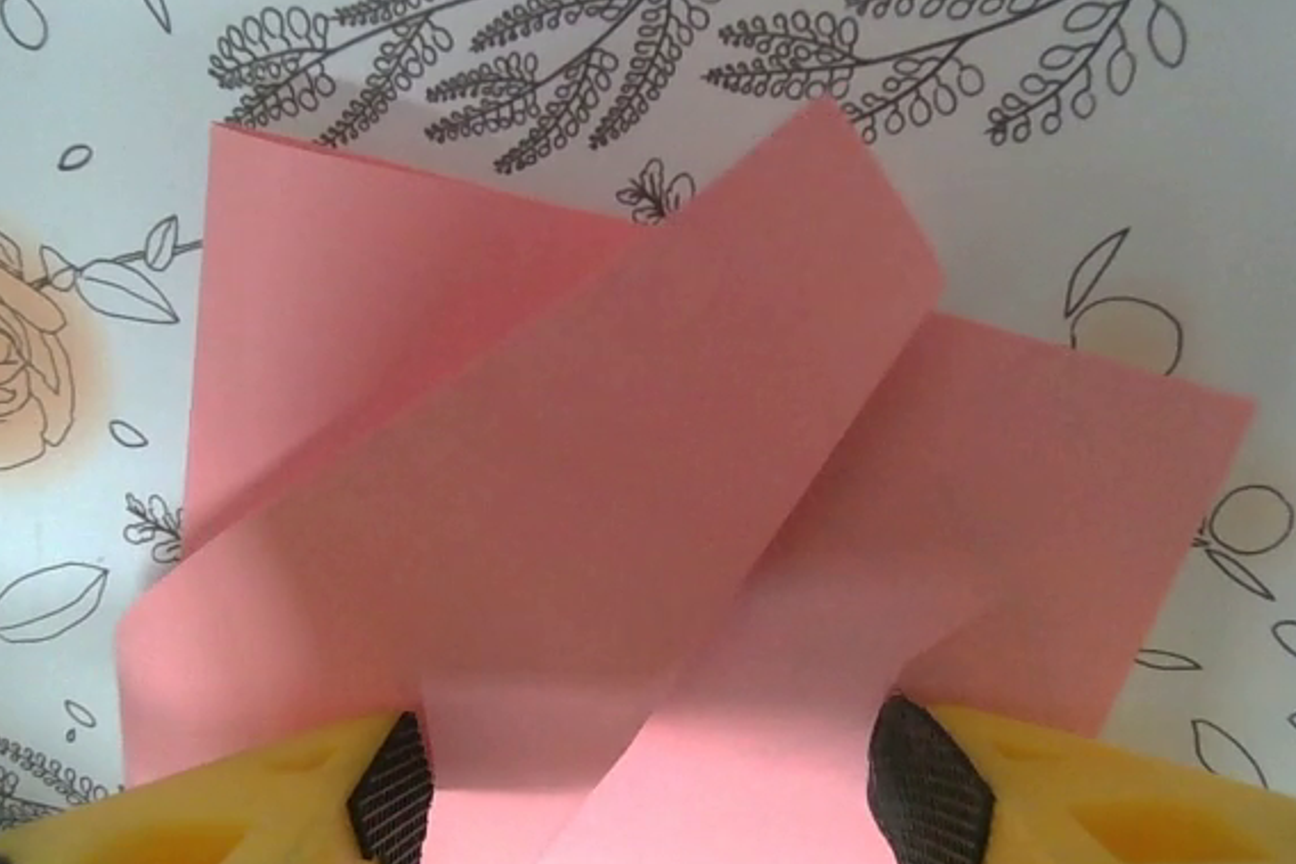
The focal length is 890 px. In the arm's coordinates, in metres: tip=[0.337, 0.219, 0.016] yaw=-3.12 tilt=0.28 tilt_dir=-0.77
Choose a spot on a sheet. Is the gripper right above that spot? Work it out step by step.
Sheet: at (603, 457)
Going straight down, the gripper lands at: (670, 728)
Gap right in the image ~ -0.004 m
Gap up in the image ~ 0.034 m
Image right, in the arm's axes = (cos(yaw), sin(yaw)) = (cos(-3.12), sin(-3.12)) = (-1.000, -0.022)
Image up, in the arm's axes = (-sin(yaw), cos(yaw)) = (0.022, -1.000)
Move = gap right * image right + gap up * image up = -0.004 * (-1.000, -0.022) + 0.034 * (0.022, -1.000) = (0.005, -0.034) m
New position = tip + move = (0.337, 0.219) + (0.005, -0.034) = (0.342, 0.185) m
Length of the move = sqrt(0.005**2 + (-0.034)**2) = 0.034 m
Lined up (within 0.02 m)? 0.034 >= 0.02, so no
